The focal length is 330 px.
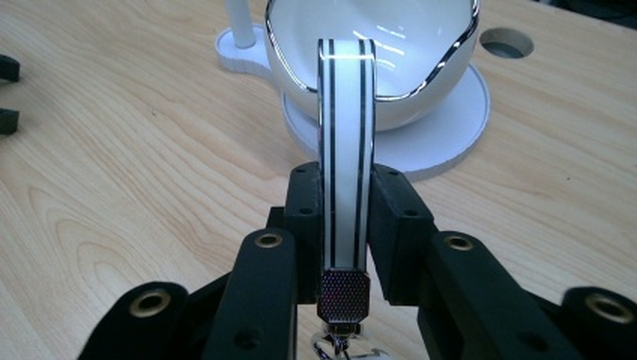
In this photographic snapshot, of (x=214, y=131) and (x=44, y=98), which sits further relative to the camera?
(x=44, y=98)

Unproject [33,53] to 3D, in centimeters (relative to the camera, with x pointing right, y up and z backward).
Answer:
(-30.1, 13.4, -34.4)

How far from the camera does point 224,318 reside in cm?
5.2

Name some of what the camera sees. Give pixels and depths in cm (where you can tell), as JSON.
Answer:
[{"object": "striped strap", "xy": [346, 135], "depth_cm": 9.1}, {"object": "glossy white bowl", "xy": [382, 62]}]

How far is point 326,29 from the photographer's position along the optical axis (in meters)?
0.262

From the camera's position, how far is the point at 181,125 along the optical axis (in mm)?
279

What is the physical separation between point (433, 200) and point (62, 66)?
378 millimetres

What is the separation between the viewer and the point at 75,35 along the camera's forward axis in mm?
358

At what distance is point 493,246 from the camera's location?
20.9cm

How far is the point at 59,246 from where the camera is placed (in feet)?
0.734

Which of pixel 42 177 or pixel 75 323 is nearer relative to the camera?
pixel 75 323

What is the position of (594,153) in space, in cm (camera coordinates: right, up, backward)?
(20.8, 2.0, -24.4)

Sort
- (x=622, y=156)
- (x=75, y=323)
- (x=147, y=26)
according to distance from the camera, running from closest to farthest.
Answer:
(x=75, y=323) → (x=622, y=156) → (x=147, y=26)

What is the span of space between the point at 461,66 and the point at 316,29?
121mm

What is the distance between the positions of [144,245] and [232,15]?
20.4cm

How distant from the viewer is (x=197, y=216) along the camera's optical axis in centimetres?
23.1

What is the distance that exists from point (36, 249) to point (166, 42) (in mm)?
230

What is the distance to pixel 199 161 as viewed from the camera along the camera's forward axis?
0.845 ft
